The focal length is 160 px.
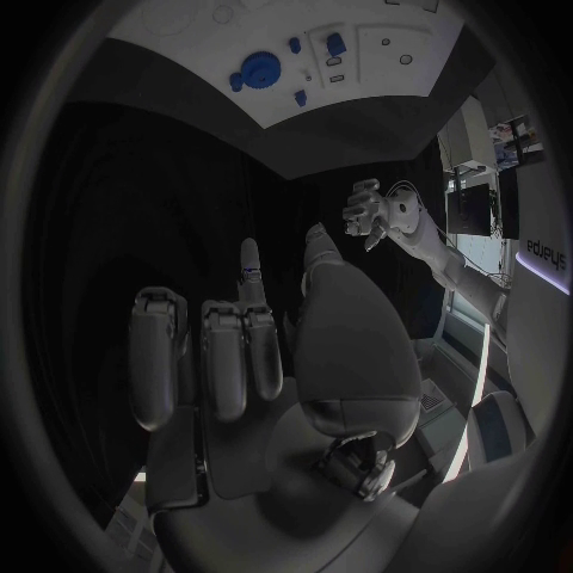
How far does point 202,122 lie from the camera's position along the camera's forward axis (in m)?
0.243

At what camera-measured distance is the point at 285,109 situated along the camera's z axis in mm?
261

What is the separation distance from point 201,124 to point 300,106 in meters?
0.214

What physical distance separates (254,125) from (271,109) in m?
0.067

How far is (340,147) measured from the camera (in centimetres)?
44.3

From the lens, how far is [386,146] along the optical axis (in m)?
0.404

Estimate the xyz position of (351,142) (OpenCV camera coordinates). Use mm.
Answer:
(221, -372, 410)

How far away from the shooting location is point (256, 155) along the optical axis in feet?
1.476

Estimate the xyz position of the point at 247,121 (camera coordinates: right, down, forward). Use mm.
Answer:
(-80, -298, 282)

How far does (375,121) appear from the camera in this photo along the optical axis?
0.288 meters

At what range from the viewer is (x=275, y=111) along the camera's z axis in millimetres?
264

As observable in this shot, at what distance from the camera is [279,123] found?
1.018 feet

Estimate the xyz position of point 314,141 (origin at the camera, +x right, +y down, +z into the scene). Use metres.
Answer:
(0.096, -0.353, 0.406)

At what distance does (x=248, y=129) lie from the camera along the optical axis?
1.027 ft
